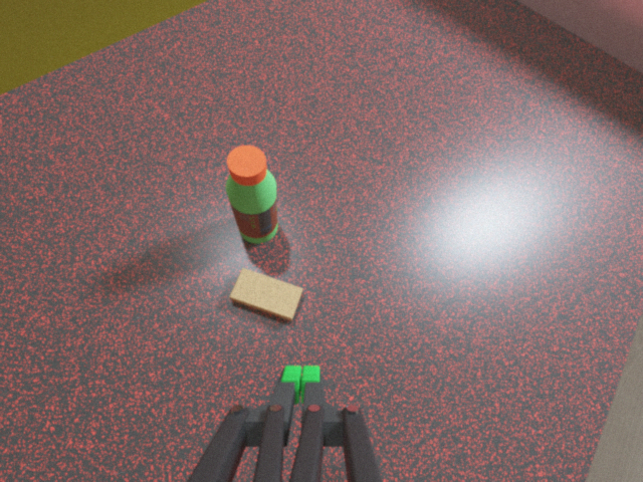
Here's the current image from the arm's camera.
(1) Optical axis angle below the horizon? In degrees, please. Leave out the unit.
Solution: 66
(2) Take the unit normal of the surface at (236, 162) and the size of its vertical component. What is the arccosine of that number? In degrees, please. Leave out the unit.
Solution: 0
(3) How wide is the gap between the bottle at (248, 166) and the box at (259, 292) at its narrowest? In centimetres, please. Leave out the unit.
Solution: 3.4
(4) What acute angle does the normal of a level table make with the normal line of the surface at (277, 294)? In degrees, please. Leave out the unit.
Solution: 0
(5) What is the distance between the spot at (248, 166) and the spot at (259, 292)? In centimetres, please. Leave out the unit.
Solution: 12.8
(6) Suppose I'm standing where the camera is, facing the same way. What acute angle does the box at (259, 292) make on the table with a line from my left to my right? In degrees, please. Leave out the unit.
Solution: 18
